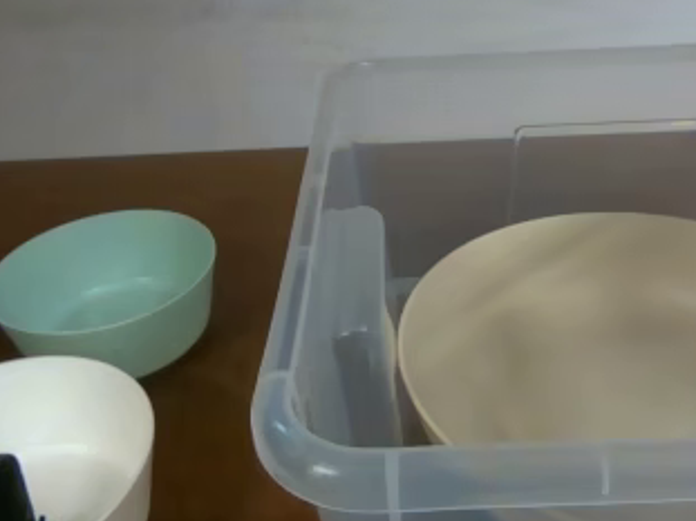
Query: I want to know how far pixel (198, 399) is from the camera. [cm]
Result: 36.9 centimetres.
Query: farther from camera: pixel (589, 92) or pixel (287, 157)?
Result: Pixel (287, 157).
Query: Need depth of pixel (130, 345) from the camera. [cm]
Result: 35.9 centimetres.
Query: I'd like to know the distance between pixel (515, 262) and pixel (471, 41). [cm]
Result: 28.3 centimetres.
